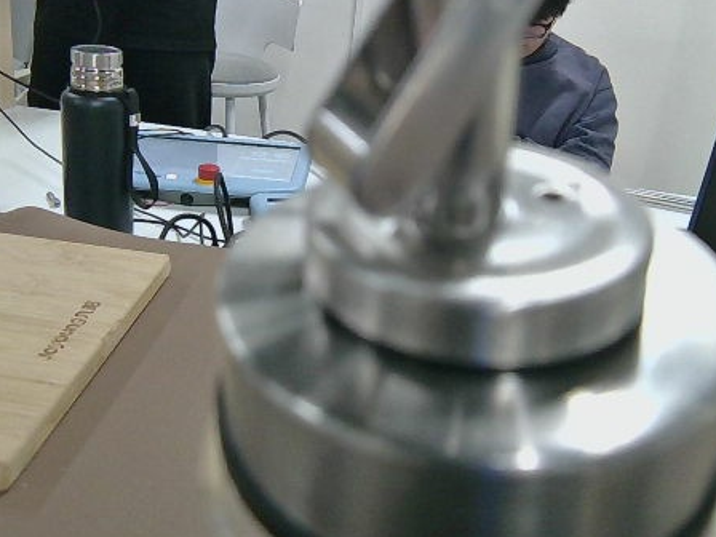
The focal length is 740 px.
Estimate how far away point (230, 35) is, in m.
2.229
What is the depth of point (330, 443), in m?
0.136
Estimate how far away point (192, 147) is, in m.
1.120
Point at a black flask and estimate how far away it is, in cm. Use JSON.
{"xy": [99, 106], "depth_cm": 72.9}
